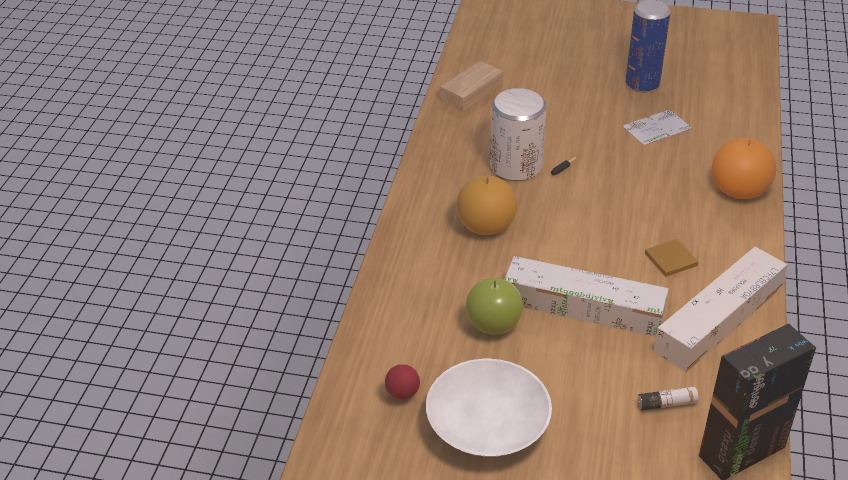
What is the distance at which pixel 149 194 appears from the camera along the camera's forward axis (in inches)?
113.40

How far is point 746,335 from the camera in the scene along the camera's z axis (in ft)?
4.44

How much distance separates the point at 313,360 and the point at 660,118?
3.477 feet

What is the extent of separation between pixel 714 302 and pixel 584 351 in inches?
6.44

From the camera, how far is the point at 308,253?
106.44 inches

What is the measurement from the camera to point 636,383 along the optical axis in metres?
1.30

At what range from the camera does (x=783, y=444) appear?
1219 millimetres

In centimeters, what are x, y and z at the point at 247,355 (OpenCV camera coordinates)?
(-38.3, 25.0, 246.1)

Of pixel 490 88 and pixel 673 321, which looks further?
pixel 490 88

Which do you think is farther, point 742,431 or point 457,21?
point 457,21

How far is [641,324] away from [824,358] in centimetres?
124.3

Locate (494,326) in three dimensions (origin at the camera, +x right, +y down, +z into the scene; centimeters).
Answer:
(8.2, 10.1, 132.6)

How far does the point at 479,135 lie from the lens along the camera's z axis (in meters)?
1.66

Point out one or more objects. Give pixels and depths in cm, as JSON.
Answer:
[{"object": "tile", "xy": [671, 257], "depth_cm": 144.6}, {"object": "ball", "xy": [402, 382], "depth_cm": 126.1}]

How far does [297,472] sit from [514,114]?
57.1cm

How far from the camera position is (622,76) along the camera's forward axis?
69.68 inches

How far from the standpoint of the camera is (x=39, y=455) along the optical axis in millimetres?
2267

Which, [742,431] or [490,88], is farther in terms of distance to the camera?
[490,88]
